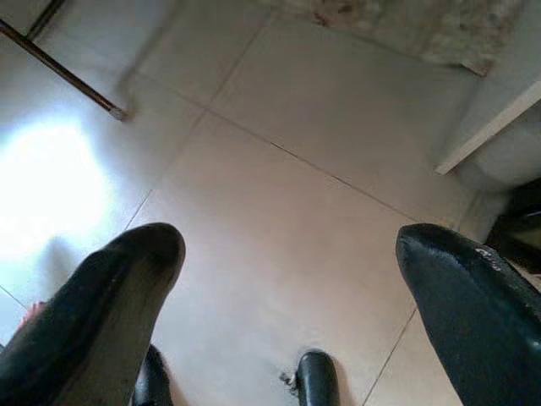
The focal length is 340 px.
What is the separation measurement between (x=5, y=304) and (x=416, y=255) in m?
0.946

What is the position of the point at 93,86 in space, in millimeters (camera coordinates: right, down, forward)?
(-447, -284, 852)

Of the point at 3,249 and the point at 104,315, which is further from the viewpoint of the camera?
the point at 3,249

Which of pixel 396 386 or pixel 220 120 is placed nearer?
pixel 396 386

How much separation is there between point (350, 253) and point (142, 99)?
604 millimetres

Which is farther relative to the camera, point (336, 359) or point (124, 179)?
point (124, 179)

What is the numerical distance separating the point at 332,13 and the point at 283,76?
0.204 metres

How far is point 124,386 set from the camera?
7.3cm

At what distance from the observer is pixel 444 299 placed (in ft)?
0.255

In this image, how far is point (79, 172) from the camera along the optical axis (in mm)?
804

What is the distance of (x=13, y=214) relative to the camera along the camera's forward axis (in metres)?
0.809

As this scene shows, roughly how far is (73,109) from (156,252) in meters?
0.925

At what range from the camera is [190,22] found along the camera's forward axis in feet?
2.801

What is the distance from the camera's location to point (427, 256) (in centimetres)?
8.3

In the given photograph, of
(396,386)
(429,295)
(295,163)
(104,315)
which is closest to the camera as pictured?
(104,315)

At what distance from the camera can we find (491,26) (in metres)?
0.725

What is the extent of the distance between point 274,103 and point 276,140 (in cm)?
9.5

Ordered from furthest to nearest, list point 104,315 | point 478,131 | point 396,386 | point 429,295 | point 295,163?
point 295,163, point 396,386, point 478,131, point 429,295, point 104,315

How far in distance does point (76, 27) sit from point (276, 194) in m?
0.714

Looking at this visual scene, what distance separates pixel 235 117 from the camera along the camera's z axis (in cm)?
78.0

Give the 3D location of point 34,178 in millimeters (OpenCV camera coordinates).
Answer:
(-574, -50, 822)

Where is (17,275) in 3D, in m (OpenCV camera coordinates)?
(-0.576, 0.172, 0.770)

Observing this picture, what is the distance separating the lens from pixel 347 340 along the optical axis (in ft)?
2.067
